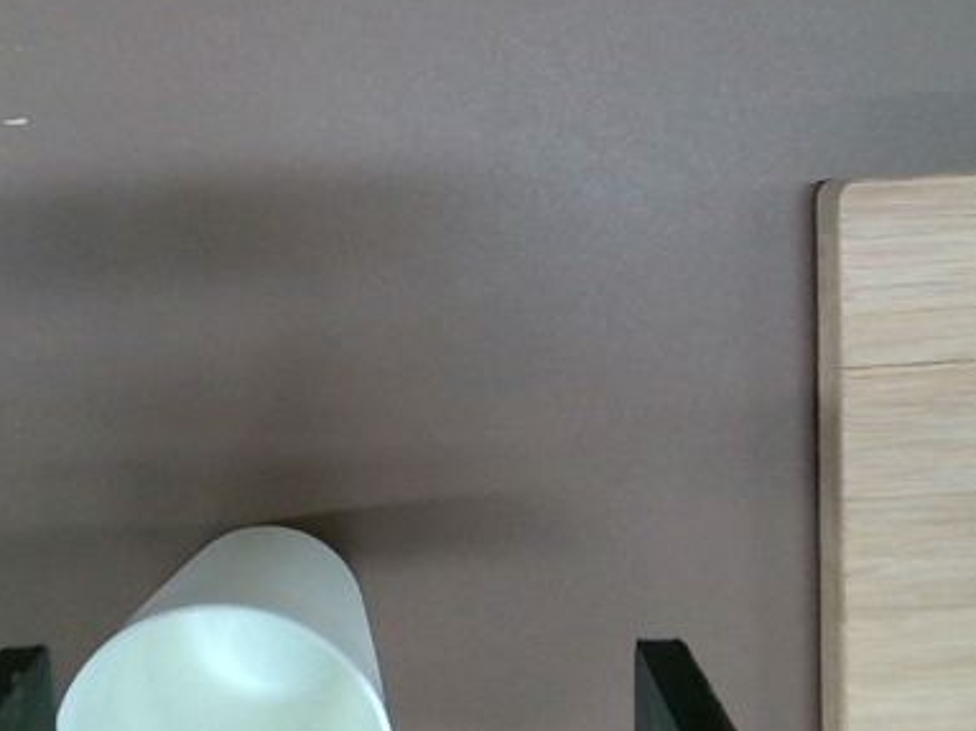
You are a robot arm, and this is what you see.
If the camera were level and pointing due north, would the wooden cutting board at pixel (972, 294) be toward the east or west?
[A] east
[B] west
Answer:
A
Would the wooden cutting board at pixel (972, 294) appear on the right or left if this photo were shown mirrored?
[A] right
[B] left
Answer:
B
